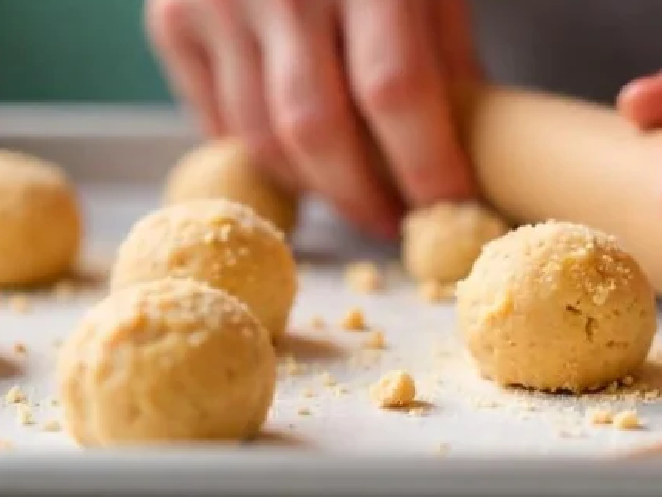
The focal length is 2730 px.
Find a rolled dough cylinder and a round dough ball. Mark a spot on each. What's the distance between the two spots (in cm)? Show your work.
Rolled dough cylinder: pixel (622, 196), depth: about 70.8 cm
Round dough ball: pixel (165, 368), depth: about 59.3 cm
Difference across the image: about 11.2 cm
Depth difference = 70.8 - 59.3 = 11.5 cm
Straight-line distance = sqrt(difference across the image^2 + depth difference^2) = sqrt(11.2^2 + 11.5^2) = 16.1 cm
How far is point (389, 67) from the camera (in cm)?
74.4
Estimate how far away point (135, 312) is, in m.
0.605
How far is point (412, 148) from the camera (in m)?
0.758
